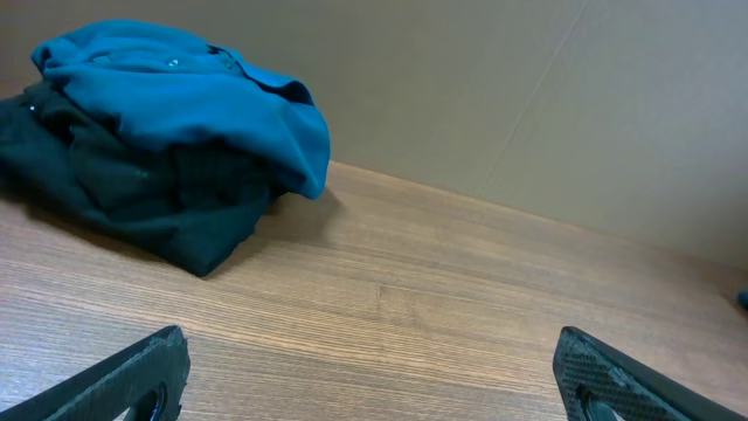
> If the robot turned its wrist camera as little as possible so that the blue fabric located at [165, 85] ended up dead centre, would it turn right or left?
Left.
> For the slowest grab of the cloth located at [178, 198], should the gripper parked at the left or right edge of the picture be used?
Right.
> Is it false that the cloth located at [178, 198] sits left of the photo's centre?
No.
